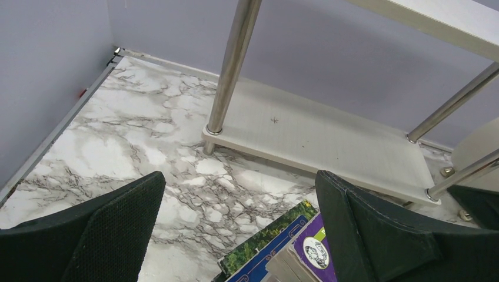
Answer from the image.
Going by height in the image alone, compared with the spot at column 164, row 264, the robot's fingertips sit higher.
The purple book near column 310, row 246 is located 8.1cm from the end effector's fingertips.
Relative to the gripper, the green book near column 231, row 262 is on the left.
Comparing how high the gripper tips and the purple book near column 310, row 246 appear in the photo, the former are higher.
